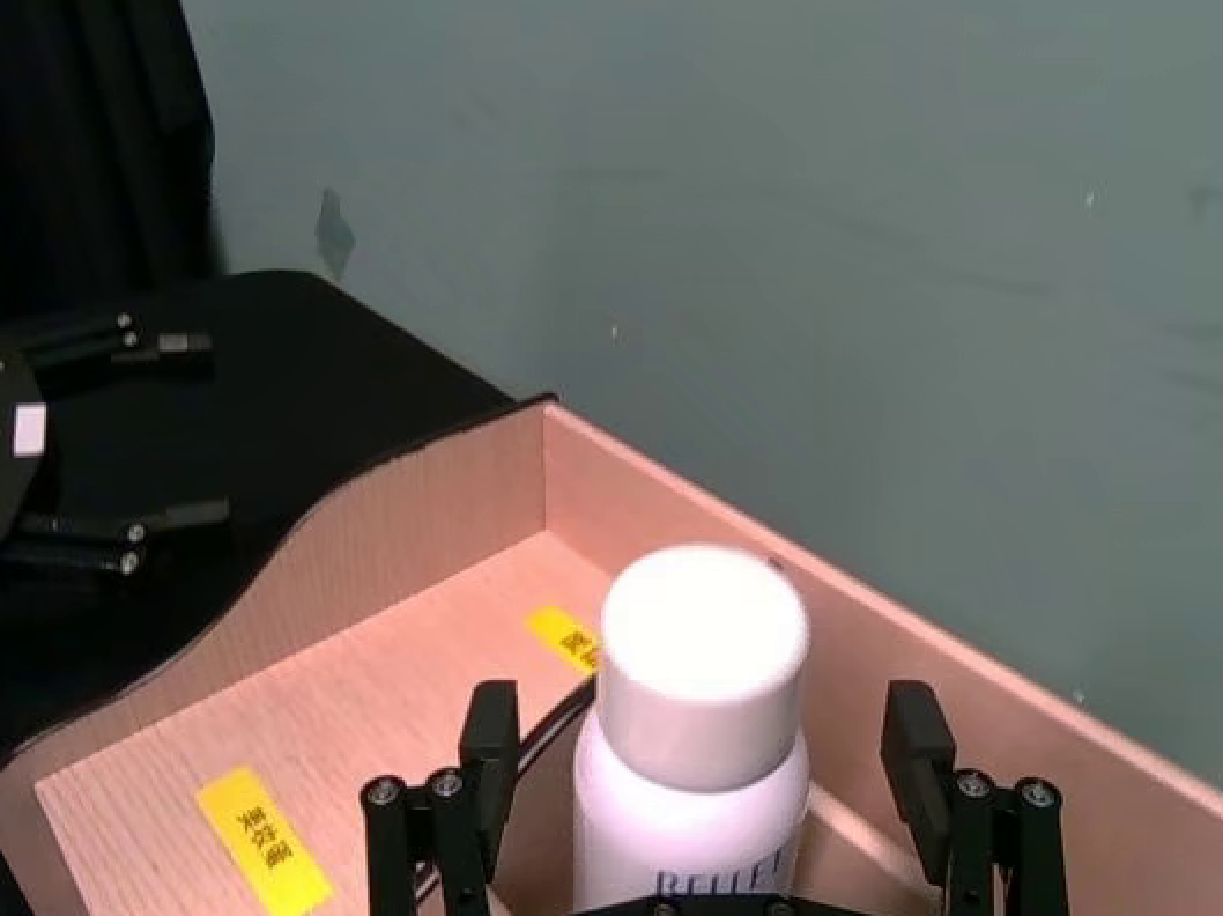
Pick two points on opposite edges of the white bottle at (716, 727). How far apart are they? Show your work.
Physical span ≈ 3.9 cm
Endpoints: (583, 727), (798, 727)
Span in the image = 798 − 583 = 215 px
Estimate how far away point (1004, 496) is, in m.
0.368
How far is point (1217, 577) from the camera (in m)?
0.317
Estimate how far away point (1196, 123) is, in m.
0.278
